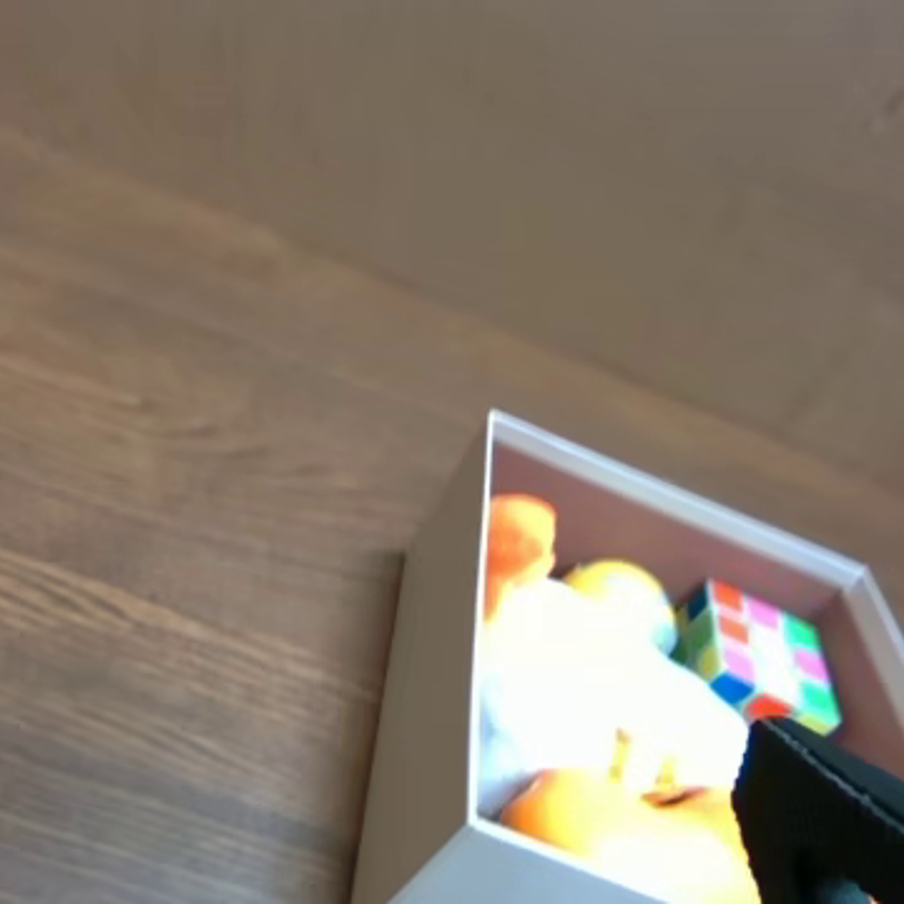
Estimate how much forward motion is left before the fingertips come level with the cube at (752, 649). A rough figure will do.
around 8 in
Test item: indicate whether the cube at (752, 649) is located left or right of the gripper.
right
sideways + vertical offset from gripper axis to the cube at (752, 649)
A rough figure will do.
right: 7 in, down: 6 in
